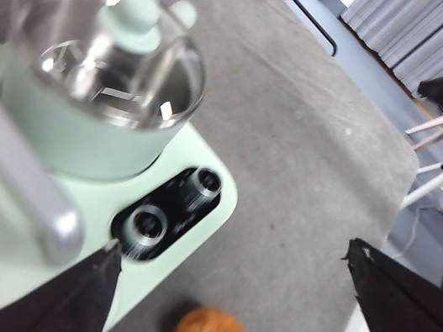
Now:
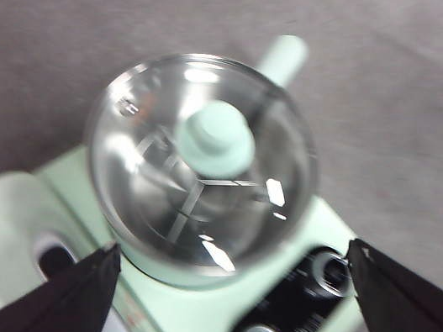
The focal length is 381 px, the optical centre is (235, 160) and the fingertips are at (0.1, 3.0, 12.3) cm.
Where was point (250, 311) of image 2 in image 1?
[135, 202]
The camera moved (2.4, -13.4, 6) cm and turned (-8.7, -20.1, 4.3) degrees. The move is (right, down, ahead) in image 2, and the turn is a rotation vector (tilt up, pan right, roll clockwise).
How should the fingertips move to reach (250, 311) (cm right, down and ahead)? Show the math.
Match in image 1: (135, 202)
Lens distortion: small
With the camera's turn undone = (135, 202) rotated by (8.7, 20.1, -4.3) degrees = (272, 145)
Shift in y = 145 - 311 = -166 px
Pixels from centre = 145 - 160 = -15 px
Depth = (focal length · move down - pixels from centre · move ahead) / shift = (381 · (-13.4) - (-15) · 6) / (-166) = (-5105.4 - (-90)) / (-166) = -5015.4 / (-166) = 30.2 cm
Right of the camera = (x - centre x) · depth / focal length = (250 - 235) · 30.2 / 381 = 1.2 cm
Down from the camera = (y - centre y) · depth / focal length = (311 - 160) · 30.2 / 381 = 12.0 cm
From the fingertips = (right, down, depth) - fingertips = (1.2, 12.0, 30.2) - (0.1, 3.0, 12.3) = (1.1, 9.0, 17.9) cm
Would closing now pinch that exact spot? no
